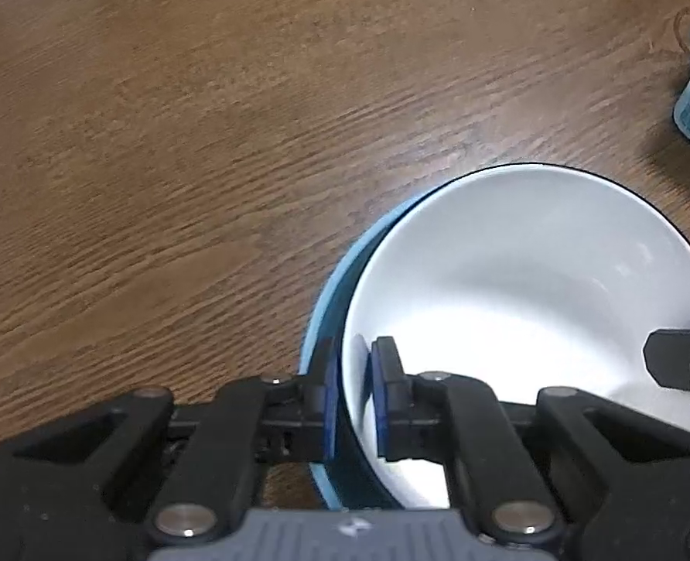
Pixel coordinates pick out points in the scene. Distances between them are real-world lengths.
- pixel (636, 234) to pixel (111, 196) straight line: 24.9 centimetres
- pixel (501, 87) compared to pixel (654, 347), nearer: Pixel (654, 347)
- spatial distance pixel (16, 172) to pixel (501, 87): 28.7 centimetres
- pixel (111, 196) vs pixel (636, 234) nearer: Pixel (636, 234)
- pixel (79, 146) depth value: 29.9 centimetres
- distance between pixel (654, 347) and pixel (79, 146): 30.1 centimetres
- distance from camera to pixel (510, 100): 30.0 centimetres
